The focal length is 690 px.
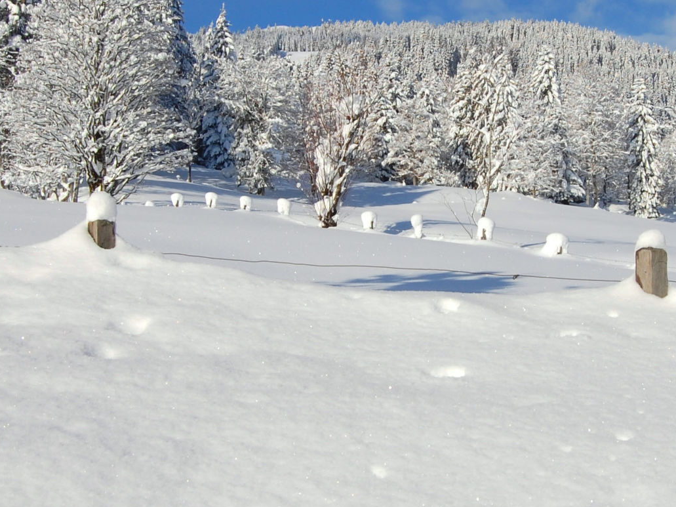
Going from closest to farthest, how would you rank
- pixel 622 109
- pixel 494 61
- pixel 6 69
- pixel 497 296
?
pixel 497 296 < pixel 6 69 < pixel 494 61 < pixel 622 109

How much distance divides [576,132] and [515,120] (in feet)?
39.1

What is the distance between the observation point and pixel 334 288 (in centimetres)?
553

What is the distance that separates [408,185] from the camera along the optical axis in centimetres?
4678

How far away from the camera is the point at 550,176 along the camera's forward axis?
1724 inches

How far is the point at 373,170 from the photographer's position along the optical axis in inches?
2000

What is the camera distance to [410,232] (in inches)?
846

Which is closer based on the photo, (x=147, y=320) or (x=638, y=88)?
(x=147, y=320)

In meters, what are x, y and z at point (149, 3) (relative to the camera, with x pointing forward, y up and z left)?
(19.76, 6.84, 4.96)

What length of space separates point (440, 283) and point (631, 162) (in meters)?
42.5

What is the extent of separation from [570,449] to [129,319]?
277cm

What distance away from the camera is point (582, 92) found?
48.0 metres

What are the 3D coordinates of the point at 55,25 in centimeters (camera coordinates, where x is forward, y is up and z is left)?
(1941, 598, 716)

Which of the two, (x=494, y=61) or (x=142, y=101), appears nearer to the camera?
(x=142, y=101)

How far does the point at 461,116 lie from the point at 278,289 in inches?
1722

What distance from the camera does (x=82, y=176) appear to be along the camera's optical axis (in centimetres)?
2073

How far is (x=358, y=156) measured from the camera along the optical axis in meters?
22.8

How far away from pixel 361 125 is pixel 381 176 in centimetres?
2950

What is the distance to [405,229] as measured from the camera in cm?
2486

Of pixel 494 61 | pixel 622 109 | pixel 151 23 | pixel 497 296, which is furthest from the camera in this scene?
pixel 622 109

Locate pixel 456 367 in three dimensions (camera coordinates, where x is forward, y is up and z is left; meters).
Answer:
(4.17, -0.69, -0.73)

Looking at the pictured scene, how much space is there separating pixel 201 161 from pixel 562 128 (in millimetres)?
25368

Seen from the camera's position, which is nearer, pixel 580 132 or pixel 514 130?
pixel 514 130
